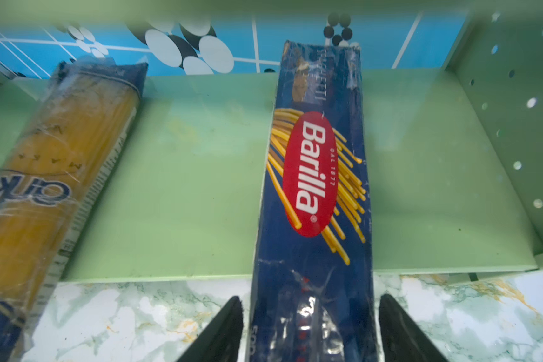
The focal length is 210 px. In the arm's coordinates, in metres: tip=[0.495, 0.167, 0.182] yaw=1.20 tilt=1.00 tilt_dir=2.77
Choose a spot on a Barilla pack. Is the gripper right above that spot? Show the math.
Barilla pack: pixel (312, 318)
Going straight down, the gripper lands at: (304, 308)
Offset right in the picture ≈ 0.003 m
Offset up in the picture ≈ -0.004 m
Picture right, in the arm's axes = (cos(yaw), sin(yaw)) = (cos(1.20), sin(1.20)) = (0.362, 0.932)
Picture up, in the arm's axes = (-sin(yaw), cos(yaw)) = (-0.932, 0.362)
Move = offset right × picture right + offset up × picture up = 0.003 × (0.362, 0.932) + (-0.004) × (-0.932, 0.362) = (0.005, 0.001) m
Goal = tip + move = (0.495, 0.167) + (0.005, 0.001) = (0.500, 0.168) m
Length of the move = √(0.005² + 0.001²) = 0.005 m
Lined up (within 0.02 m)? 0.005 < 0.02, so yes
